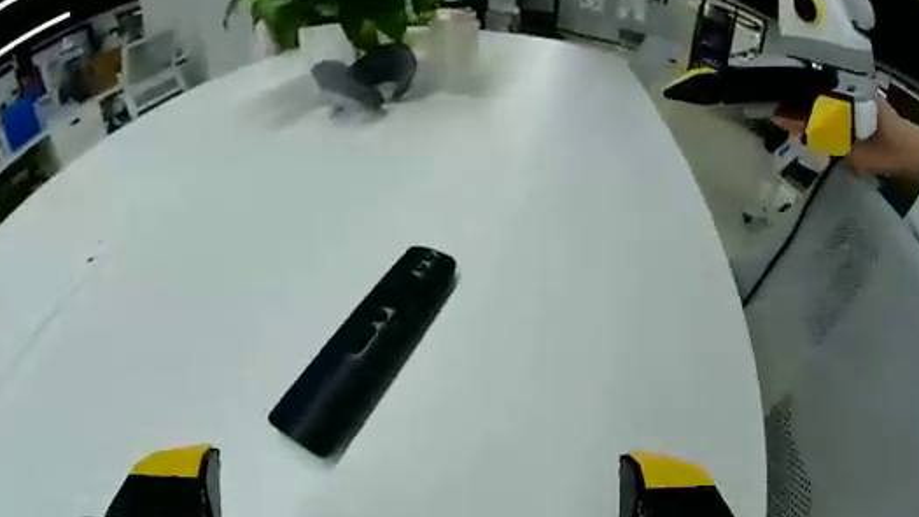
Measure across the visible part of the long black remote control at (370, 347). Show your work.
True size ≈ 3.9 cm
Endpoints: (344, 326), (397, 369)
Apparent size = √((397 - 344)² + (369 - 326)²) = 68 px
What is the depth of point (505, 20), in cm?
494.7
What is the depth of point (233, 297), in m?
0.245
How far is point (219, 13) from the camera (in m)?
1.654
